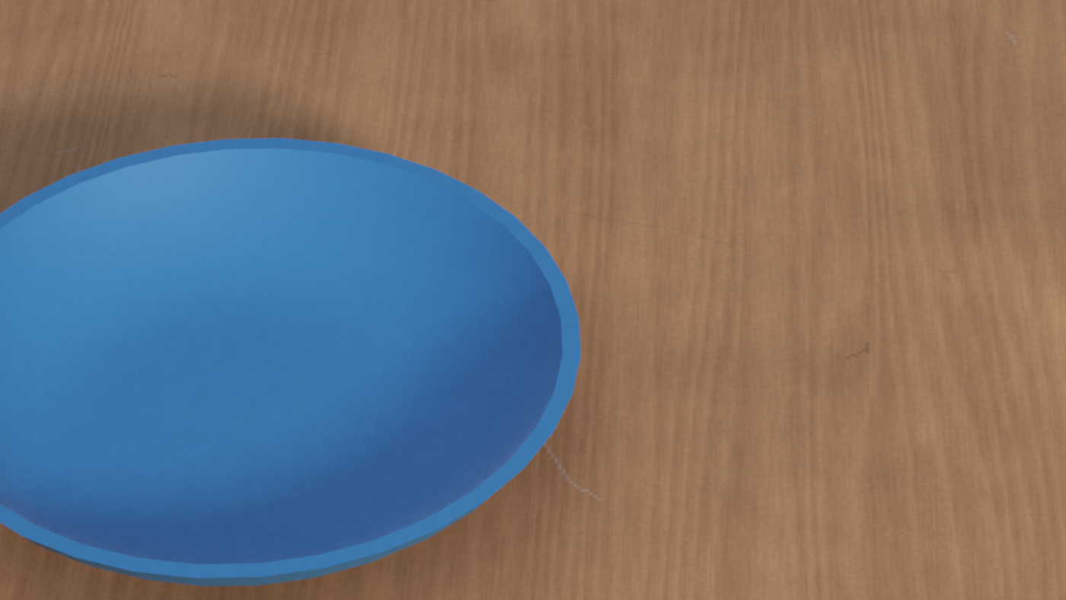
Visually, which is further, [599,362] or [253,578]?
[599,362]

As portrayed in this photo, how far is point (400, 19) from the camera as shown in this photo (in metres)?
0.68

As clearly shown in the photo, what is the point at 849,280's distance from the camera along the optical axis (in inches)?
24.27

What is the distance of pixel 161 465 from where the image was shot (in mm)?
573

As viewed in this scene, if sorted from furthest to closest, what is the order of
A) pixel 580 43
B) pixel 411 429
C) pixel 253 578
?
1. pixel 580 43
2. pixel 411 429
3. pixel 253 578

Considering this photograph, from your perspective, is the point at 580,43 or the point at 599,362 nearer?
the point at 599,362

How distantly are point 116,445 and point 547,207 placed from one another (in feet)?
0.33

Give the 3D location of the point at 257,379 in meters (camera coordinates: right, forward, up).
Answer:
(-0.047, 0.590, -0.014)

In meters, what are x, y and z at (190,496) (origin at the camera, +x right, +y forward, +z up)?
(-0.056, 0.567, -0.032)

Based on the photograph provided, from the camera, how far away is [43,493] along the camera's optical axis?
56.4 cm

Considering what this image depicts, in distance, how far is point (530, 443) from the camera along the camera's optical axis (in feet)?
1.81

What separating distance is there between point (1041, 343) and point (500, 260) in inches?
3.75

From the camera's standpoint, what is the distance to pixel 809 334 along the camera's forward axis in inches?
23.82

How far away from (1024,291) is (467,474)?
11.4 cm

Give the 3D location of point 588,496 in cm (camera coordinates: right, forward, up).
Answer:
(0.9, 57.3, -3.2)

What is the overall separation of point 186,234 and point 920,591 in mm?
146

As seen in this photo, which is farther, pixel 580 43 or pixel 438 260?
pixel 580 43

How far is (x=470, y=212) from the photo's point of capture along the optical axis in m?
0.60

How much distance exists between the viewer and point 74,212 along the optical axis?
0.60m

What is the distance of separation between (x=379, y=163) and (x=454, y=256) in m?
0.02

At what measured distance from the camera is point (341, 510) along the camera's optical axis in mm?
565

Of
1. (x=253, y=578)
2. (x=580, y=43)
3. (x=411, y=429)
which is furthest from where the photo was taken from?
(x=580, y=43)
